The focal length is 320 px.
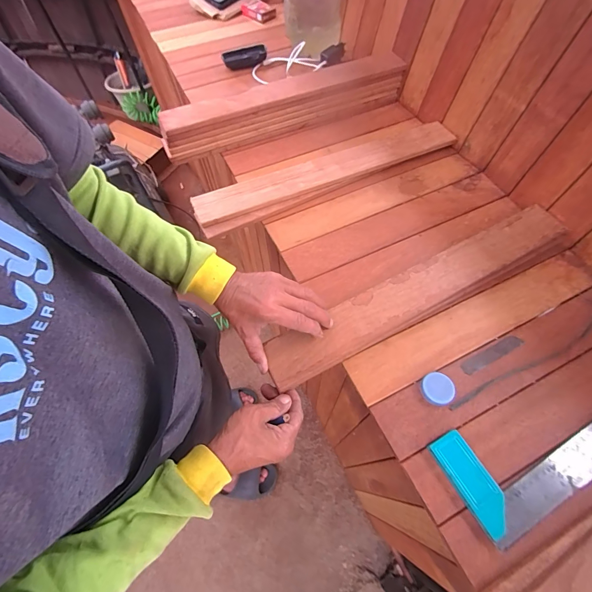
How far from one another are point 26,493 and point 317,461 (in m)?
1.077

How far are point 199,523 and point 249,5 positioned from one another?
5.205 ft

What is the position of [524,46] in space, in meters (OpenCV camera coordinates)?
(0.345, -0.378, 0.484)

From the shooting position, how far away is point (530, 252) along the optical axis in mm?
488

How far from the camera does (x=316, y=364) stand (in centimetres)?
40.1

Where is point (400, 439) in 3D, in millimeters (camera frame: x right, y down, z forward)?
(124, 170, 379)

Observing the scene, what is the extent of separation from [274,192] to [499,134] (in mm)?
401

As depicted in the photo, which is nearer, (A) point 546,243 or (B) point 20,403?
(B) point 20,403

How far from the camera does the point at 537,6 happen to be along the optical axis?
0.453 m

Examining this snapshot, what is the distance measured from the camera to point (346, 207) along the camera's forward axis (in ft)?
1.864

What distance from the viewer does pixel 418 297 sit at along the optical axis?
17.60 inches

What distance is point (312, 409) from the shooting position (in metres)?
1.167

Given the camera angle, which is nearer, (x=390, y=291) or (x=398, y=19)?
(x=390, y=291)

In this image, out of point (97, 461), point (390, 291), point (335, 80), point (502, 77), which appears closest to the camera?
point (97, 461)

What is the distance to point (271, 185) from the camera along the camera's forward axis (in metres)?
0.561

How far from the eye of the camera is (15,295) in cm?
16.3

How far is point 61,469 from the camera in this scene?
198mm

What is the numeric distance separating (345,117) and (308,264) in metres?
0.410

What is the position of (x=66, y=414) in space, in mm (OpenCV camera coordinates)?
(-139, 72, 193)

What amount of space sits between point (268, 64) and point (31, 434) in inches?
36.33

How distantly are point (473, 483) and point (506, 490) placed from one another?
3.8 cm

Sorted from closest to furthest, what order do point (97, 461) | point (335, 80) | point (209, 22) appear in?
1. point (97, 461)
2. point (335, 80)
3. point (209, 22)

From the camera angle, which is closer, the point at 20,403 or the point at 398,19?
the point at 20,403
